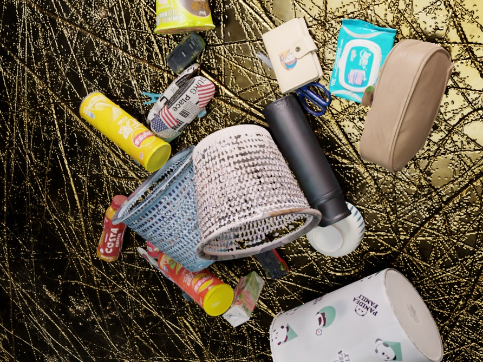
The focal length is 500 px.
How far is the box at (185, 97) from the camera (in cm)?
99.2
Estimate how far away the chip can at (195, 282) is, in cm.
108.6
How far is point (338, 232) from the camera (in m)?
0.935
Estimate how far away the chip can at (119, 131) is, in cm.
105.5
